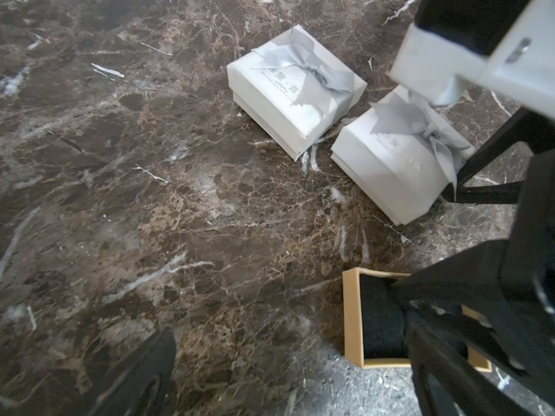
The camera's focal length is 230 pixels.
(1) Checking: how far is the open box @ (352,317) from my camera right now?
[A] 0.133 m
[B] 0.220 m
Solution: A
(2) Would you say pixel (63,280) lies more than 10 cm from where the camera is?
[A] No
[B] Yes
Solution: B
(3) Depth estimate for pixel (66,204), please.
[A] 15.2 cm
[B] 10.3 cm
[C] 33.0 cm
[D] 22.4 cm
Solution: A
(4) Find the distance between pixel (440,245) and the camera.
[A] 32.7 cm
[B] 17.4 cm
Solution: B
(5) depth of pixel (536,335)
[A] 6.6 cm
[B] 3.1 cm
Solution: A
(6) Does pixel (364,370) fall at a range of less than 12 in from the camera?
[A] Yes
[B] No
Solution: A
